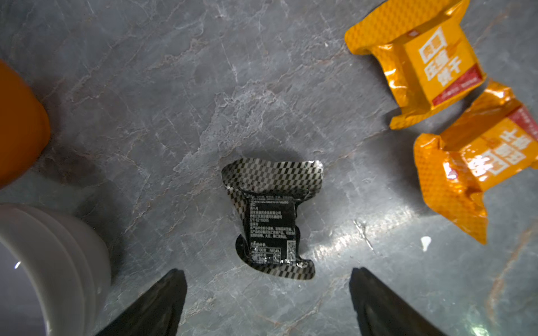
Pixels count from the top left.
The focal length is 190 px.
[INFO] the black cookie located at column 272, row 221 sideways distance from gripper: right by 4 mm
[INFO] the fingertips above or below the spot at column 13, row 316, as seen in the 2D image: above
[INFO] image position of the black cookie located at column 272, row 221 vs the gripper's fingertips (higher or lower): higher
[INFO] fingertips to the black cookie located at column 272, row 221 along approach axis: 37 mm
